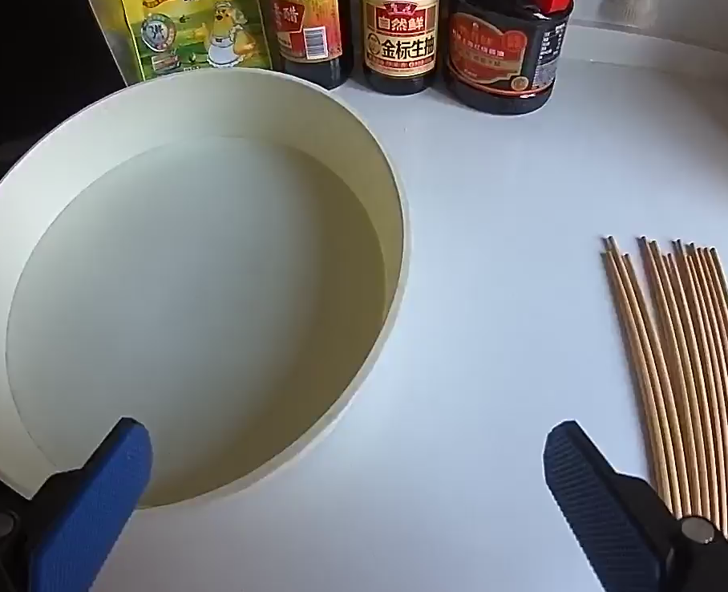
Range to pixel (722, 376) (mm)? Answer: Its depth is about 264 mm.
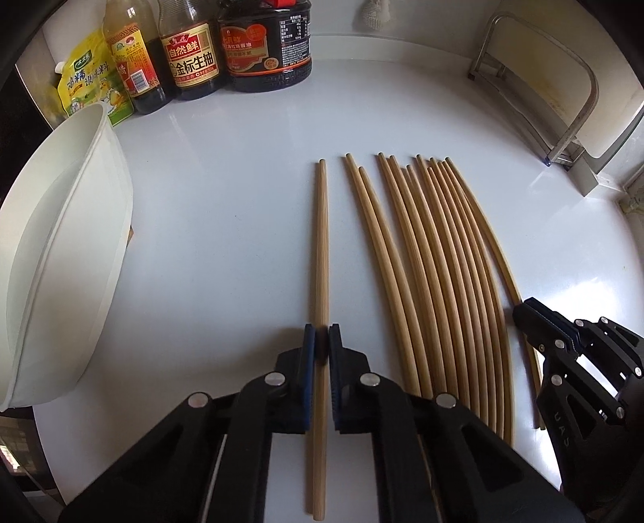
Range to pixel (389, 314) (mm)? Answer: Its depth is about 134 mm.
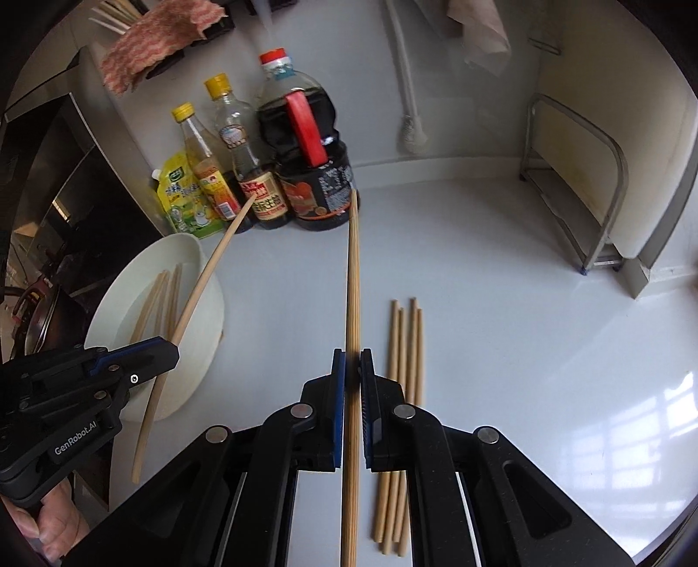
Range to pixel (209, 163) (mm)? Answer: Its depth is about 318 mm.
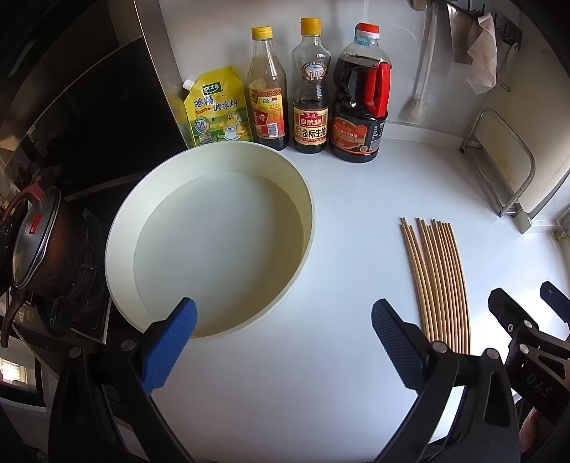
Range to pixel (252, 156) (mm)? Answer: Its depth is about 316 mm.
